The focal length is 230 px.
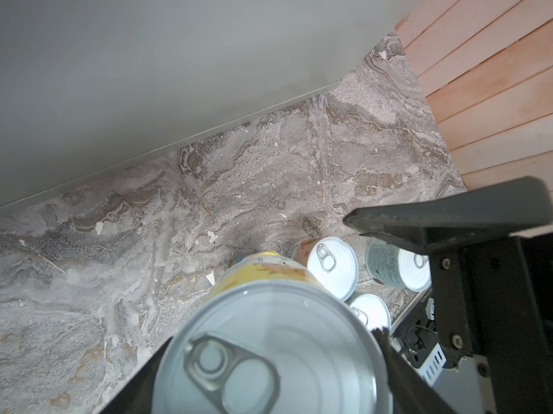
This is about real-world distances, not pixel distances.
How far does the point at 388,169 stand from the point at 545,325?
35.8cm

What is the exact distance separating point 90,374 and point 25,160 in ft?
0.645

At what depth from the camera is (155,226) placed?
0.877 feet

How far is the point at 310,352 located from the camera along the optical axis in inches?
3.12

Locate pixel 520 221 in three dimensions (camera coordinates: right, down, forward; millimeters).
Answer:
(98, 6, 96)

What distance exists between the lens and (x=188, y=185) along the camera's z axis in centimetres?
28.8

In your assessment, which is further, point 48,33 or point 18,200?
point 18,200

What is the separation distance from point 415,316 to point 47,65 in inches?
20.04

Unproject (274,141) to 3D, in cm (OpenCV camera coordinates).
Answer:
(-0.3, -9.0, 34.6)

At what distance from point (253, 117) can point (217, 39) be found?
170 millimetres

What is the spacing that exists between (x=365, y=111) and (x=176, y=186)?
1.133 feet

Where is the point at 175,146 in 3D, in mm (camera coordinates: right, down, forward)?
(-121, -67, 280)

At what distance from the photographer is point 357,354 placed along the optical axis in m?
0.079

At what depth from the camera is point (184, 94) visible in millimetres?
194

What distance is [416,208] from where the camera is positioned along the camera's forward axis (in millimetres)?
104

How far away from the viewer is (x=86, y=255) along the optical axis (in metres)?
0.238

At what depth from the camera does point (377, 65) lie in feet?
1.506

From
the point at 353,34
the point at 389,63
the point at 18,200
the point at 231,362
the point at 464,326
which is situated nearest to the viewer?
the point at 231,362

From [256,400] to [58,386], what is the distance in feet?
0.873

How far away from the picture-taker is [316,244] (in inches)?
10.98

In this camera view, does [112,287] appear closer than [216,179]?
Yes

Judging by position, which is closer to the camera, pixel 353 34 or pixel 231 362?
pixel 231 362

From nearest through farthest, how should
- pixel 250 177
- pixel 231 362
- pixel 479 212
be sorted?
pixel 231 362
pixel 479 212
pixel 250 177
